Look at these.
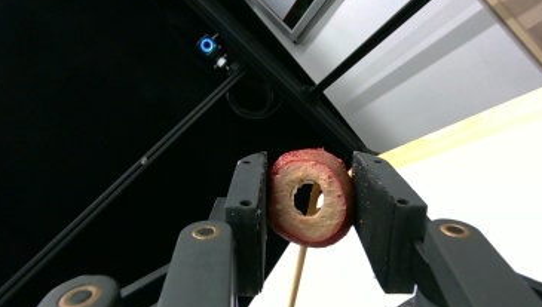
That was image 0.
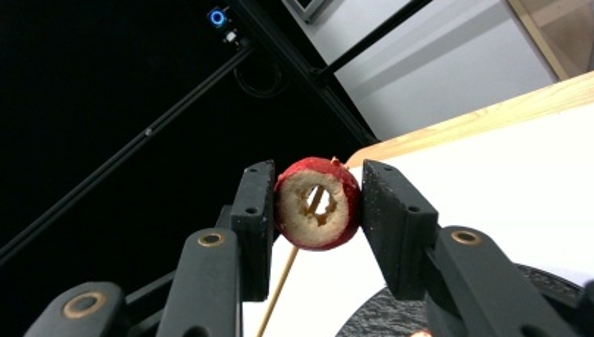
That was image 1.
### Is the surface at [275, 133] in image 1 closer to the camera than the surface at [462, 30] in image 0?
Nope

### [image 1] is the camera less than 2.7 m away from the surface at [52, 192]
Yep

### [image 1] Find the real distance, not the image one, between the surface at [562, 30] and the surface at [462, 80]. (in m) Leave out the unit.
0.36

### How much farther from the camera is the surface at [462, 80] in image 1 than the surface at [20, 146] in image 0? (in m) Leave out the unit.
0.22

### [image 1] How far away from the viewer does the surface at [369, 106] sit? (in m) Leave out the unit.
1.78

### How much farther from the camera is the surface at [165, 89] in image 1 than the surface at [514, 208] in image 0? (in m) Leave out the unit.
1.08

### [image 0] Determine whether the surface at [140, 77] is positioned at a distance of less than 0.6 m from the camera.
Nope

